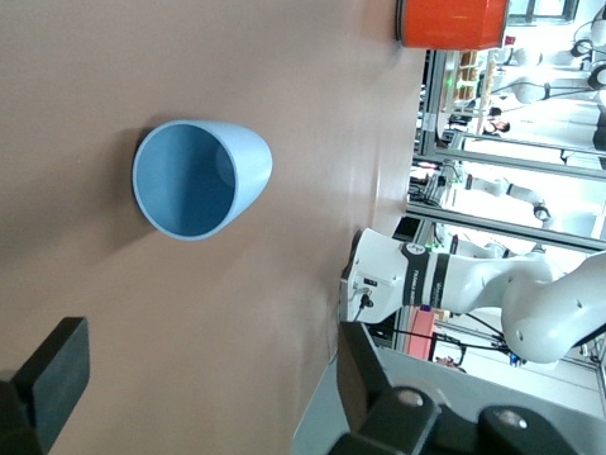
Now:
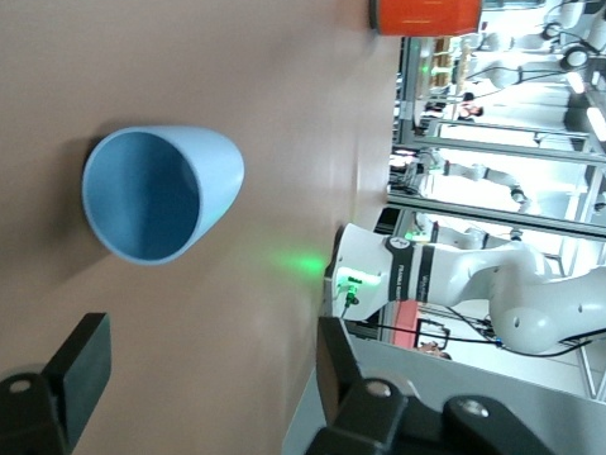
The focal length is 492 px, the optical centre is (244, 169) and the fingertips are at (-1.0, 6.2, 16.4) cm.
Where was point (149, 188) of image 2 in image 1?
[191, 174]
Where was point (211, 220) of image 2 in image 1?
[244, 204]
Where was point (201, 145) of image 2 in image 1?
[237, 138]
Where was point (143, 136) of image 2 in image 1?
[188, 128]
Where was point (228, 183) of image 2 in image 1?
[258, 175]
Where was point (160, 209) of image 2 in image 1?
[198, 193]
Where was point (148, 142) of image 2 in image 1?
[192, 134]
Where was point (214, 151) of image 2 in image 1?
[248, 145]
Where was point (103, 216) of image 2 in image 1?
[149, 196]
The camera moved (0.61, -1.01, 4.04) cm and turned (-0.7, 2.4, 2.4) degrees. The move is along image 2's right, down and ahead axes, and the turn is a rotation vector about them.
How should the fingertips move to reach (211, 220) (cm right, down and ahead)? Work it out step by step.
In image 1: (244, 204)
Lens distortion: small
With the camera's turn undone = (244, 204) rotated by (0.7, -2.4, -2.4) degrees = (225, 198)
Shift in y = 198 − 220 = -22 px
Pixels from centre = 198 − 169 = 29 px
Depth = (focal length × move down − pixels from centre × move ahead) / shift = (492 × (-1.01) − 29 × 4.04) / (-22) = (-496.92 − 117.16) / (-22) = -614.08 / (-22) = 27.9 cm
Right of the camera = (x − centre x) × depth / focal length = (211 − 244) × 27.9 / 492 = -1.9 cm
Down from the camera = (y − centre y) × depth / focal length = (220 − 169) × 27.9 / 492 = 2.9 cm
From the fingertips = (right, down, depth) − fingertips = (-1.9, 2.9, 27.9) − (-1.0, 6.2, 16.4) = (-0.9, -3.3, 11.5) cm
Between the fingers? no
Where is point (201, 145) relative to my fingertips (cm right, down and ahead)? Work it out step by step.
In image 1: (237, 138)
Lens distortion: small
With the camera's turn undone = (237, 138) rotated by (0.7, -2.4, -2.4) degrees = (215, 133)
Shift in x = 215 − 201 = 14 px
Pixels from centre = 215 − 244 = -29 px
Depth = (focal length × move right − pixels from centre × move ahead) / shift = (492 × 0.61 − (-29) × 4.04) / 14 = (300.12 − (-117.16)) / 14 = 417.28 / 14 = 29.8 cm
Right of the camera = (x − centre x) × depth / focal length = (201 − 244) × 29.8 / 492 = -2.6 cm
Down from the camera = (y − centre y) × depth / focal length = (145 − 169) × 29.8 / 492 = -1.5 cm
From the fingertips = (right, down, depth) − fingertips = (-2.6, -1.5, 29.8) − (-1.0, 6.2, 16.4) = (-1.6, -7.7, 13.4) cm
Between the fingers? no
